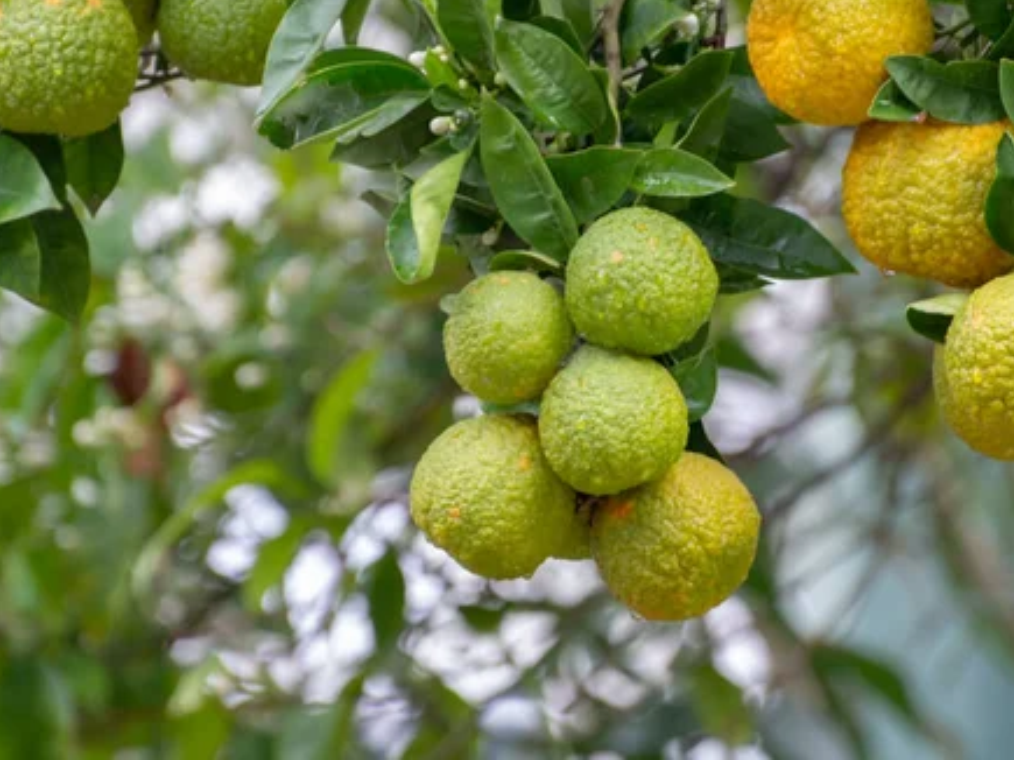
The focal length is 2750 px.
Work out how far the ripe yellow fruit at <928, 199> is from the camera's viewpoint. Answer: approximately 1.010 meters
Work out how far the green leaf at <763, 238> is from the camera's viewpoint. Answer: approximately 1.064 meters
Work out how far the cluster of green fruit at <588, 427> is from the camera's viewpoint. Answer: approximately 0.955 meters
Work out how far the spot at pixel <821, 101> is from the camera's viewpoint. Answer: approximately 1.036 meters
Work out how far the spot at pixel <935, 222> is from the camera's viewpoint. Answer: approximately 1.010 meters
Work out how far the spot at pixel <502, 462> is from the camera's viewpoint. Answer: approximately 0.981 meters
